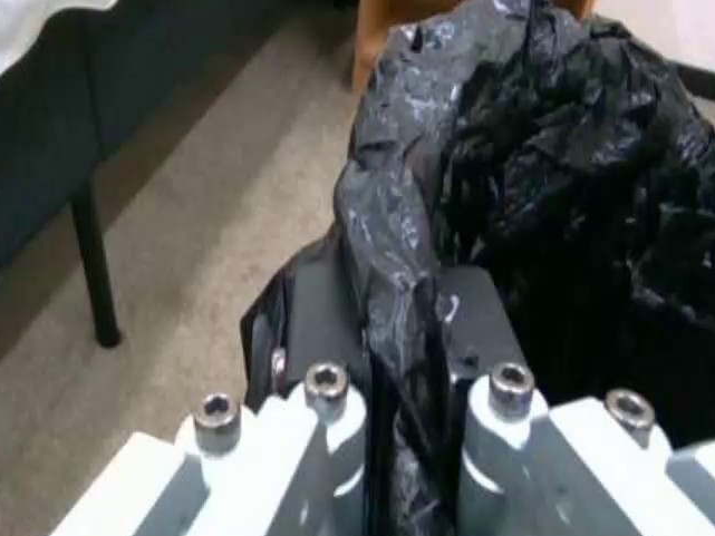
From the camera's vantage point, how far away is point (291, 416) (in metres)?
0.086

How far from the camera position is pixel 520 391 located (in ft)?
0.297

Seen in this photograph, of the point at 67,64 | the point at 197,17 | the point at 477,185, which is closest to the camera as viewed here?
the point at 477,185

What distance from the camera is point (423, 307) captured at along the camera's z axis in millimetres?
104

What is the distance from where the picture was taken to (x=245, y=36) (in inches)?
47.08

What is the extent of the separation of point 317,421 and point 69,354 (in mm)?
636

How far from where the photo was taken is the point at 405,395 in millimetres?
99

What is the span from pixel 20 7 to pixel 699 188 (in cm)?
35.3

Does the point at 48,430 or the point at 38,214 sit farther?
the point at 48,430

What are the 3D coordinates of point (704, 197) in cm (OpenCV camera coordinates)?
(10.6, -1.6, 17.0)

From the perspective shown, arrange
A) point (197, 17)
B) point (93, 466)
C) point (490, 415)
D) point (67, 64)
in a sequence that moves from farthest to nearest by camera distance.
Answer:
1. point (197, 17)
2. point (93, 466)
3. point (67, 64)
4. point (490, 415)

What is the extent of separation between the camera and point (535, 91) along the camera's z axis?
0.505 ft

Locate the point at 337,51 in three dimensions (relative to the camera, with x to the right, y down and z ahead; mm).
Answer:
(-45, -358, 1194)

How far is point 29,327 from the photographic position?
2.106 ft

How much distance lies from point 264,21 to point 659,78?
1200 mm

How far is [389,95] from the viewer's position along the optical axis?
0.428 ft

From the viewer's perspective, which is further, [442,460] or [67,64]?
[67,64]

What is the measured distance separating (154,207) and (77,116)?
33.5 centimetres

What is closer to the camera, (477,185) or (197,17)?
(477,185)

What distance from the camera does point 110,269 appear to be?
2.361 ft

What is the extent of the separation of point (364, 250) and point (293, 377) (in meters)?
0.024

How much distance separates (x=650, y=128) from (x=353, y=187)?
0.101 meters

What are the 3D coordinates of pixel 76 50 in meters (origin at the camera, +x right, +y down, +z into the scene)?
(-0.242, -0.140, 0.454)
